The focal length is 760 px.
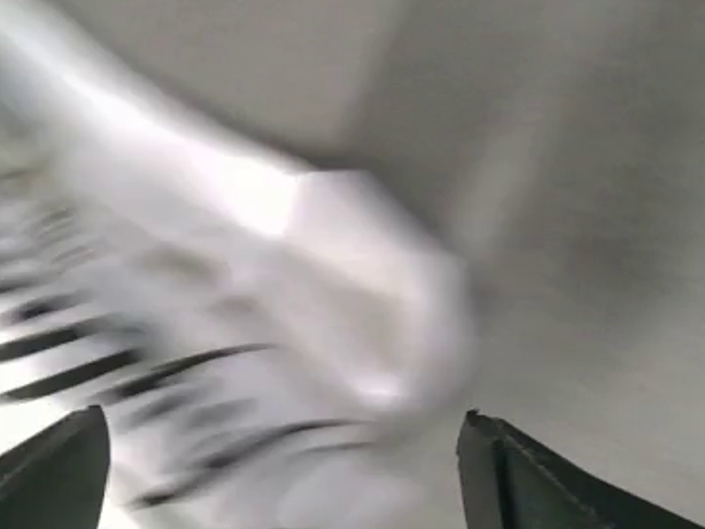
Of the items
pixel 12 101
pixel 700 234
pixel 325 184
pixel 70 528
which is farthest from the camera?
pixel 12 101

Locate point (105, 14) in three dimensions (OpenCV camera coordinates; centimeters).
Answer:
(-6.7, -6.7, 20.7)

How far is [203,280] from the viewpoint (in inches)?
8.80

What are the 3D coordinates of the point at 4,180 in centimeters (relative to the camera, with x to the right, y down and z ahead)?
(-11.0, -2.7, 23.5)

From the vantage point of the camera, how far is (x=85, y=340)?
0.789ft

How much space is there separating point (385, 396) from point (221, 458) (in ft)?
0.203

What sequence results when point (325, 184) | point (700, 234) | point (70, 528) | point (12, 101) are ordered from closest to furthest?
point (70, 528)
point (700, 234)
point (325, 184)
point (12, 101)

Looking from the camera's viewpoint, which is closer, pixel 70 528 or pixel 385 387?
pixel 70 528

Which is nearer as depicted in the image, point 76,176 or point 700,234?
point 700,234

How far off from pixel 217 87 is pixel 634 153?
0.104m

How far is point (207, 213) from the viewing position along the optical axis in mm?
216

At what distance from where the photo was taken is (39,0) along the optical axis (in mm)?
212

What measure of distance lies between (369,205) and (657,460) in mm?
98

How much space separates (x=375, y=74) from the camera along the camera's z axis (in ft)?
0.615

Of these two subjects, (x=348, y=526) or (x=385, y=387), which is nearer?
(x=385, y=387)

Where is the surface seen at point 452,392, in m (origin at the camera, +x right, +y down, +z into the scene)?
(0.027, 0.035, 0.207)

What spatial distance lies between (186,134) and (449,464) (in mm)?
119

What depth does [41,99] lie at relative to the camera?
222 mm

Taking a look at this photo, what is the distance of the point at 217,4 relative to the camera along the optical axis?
195 mm

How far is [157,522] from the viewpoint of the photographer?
0.251m

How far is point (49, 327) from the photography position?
9.61 inches

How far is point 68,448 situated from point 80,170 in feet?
0.419

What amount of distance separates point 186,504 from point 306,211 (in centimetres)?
11.2
